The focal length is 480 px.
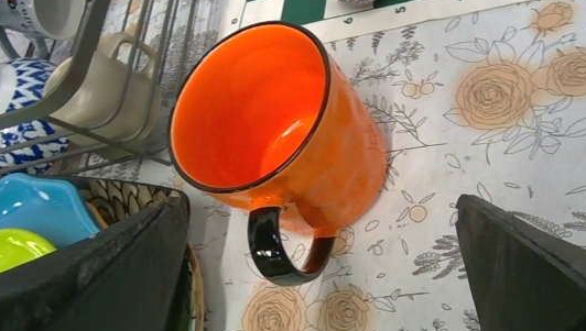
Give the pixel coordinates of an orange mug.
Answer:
(292, 133)

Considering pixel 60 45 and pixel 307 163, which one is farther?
pixel 60 45

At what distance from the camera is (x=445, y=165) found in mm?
249

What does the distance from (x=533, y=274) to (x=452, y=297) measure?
13.8cm

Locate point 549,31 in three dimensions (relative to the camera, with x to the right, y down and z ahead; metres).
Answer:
(0.141, -0.074, 0.250)

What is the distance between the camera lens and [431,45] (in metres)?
0.284

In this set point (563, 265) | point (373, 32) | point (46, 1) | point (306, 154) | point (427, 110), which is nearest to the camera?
point (563, 265)

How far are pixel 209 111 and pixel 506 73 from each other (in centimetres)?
16.2

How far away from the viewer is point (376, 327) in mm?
235

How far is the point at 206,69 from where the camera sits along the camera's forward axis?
246mm

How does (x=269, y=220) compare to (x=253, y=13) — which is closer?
(x=269, y=220)

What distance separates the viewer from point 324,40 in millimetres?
327

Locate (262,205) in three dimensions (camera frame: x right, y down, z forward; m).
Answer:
(-0.012, 0.016, 0.202)

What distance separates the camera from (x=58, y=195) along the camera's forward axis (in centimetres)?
27.8

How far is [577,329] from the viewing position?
0.251 ft

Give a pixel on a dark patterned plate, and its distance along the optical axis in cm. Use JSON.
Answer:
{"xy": [127, 199], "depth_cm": 30.6}

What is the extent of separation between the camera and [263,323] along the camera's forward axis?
0.871 ft

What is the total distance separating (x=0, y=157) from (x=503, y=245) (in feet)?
1.204

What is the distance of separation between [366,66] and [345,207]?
10.7 centimetres
